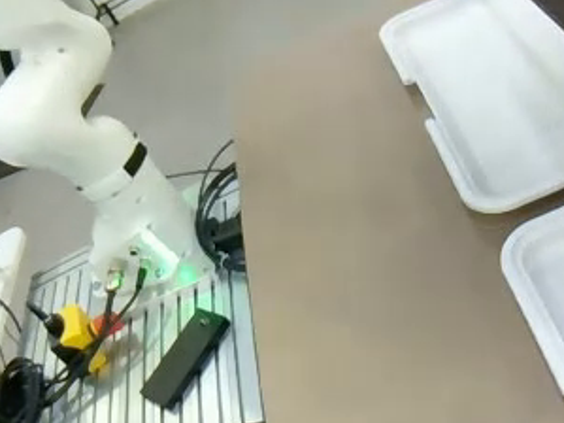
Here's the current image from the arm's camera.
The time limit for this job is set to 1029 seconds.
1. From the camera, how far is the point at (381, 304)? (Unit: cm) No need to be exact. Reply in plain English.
Looks like 65 cm.
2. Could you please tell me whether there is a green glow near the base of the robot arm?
Yes, there is a green glow near the base of the arm.
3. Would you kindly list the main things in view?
White robot arm, white trays, brown surface, cables, black box
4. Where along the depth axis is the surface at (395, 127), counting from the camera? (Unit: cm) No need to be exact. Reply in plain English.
83 cm or so.
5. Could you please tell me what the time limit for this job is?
The time limit for this job is 1029 seconds.
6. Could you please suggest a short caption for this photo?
Robot arm beside a brown work surface
